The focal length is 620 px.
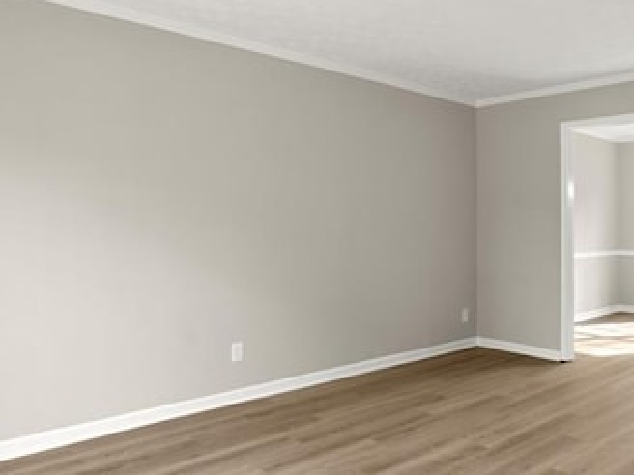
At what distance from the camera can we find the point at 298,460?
11.3 ft

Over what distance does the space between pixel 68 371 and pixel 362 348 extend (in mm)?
2304

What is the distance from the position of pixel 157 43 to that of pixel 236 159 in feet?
2.95

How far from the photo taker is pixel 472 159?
6.14 metres

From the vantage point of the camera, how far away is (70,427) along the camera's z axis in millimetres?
3812

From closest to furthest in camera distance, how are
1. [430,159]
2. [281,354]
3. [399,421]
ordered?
1. [399,421]
2. [281,354]
3. [430,159]

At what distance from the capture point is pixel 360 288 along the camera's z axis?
5219 millimetres

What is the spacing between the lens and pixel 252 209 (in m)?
4.54

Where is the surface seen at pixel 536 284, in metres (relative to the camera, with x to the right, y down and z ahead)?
(2.08, 0.45, 5.67)

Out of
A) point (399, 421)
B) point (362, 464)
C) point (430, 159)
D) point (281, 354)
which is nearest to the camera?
point (362, 464)

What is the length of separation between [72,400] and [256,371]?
4.02 ft

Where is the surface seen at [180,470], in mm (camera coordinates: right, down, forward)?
(-680, 1197, 3377)

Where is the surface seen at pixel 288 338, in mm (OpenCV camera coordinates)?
(-187, 756, 4762)

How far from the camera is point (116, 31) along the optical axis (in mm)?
3925

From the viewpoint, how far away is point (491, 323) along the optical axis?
6.11 metres

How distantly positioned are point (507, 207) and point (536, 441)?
112 inches

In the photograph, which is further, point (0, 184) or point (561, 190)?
point (561, 190)

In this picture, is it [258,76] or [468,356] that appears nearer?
[258,76]

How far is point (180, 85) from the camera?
4185 mm

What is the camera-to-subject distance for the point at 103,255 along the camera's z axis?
390 cm

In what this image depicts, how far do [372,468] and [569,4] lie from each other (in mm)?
2811

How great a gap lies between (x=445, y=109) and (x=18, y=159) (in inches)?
147

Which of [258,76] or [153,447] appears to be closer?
[153,447]
